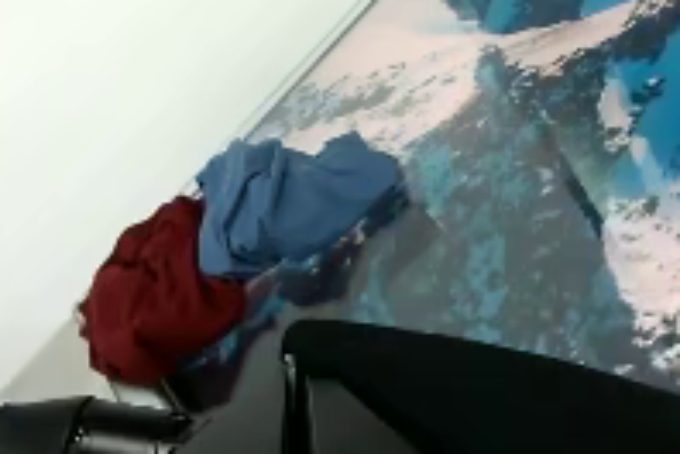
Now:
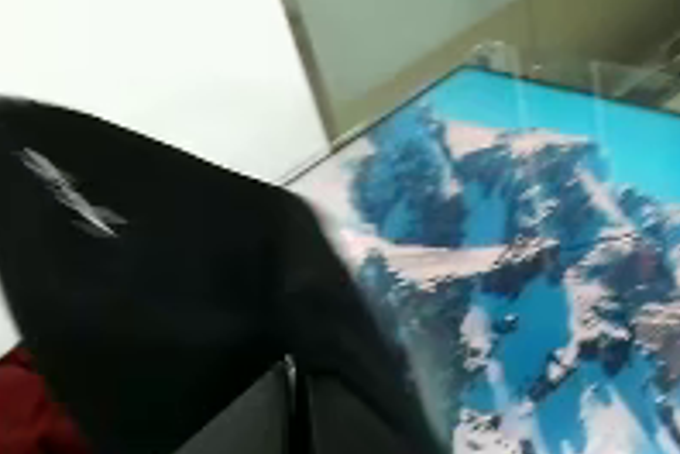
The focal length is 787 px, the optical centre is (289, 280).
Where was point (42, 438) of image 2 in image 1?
[137, 334]
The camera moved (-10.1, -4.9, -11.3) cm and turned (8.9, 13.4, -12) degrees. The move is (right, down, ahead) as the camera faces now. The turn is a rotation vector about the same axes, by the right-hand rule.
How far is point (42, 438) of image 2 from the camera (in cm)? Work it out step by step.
Same point in image 1: (137, 334)
Lens distortion: small
Without the rotation = (137, 334) rotated by (-8.9, -13.4, 12) degrees = (-94, 411)
Disparity in x = -94 - 42 = -136 px
Pixels from centre = -94 - 289 = -383 px
Depth = (focal length * move right - pixels from centre * move ahead) / disparity = (787 * (-10.1) - (-383) * (-11.3)) / (-136) = (-7948.7 - 4327.9) / (-136) = -12276.6 / (-136) = 90.3 cm
